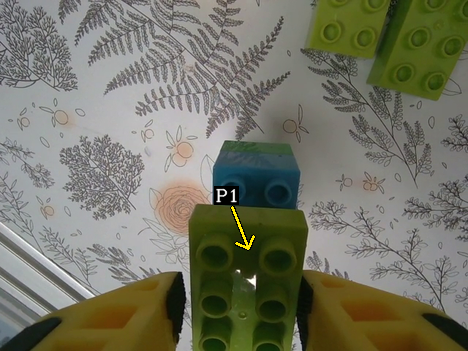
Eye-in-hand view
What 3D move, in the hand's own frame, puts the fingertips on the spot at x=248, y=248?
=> right 0.2 centimeters, then up 1.8 centimeters, then back 0.5 centimeters
